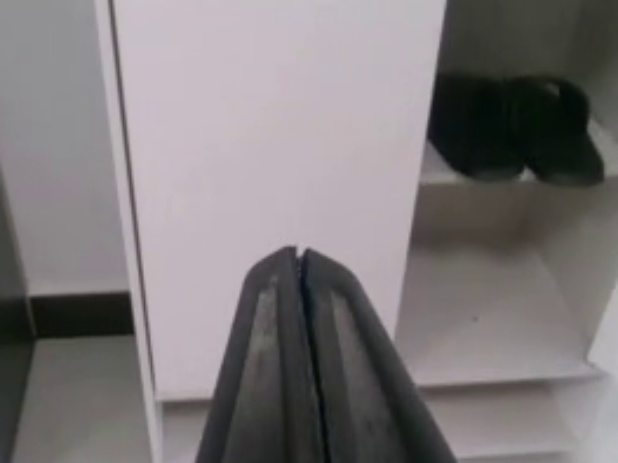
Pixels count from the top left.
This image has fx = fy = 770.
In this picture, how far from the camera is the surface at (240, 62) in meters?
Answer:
I'd estimate 0.615 meters.
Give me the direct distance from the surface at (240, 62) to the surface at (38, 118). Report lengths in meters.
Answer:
Best guess: 0.415 meters.
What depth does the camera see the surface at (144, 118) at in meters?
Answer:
I'd say 0.624 meters.
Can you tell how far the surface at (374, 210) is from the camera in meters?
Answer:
Its depth is about 0.720 meters.
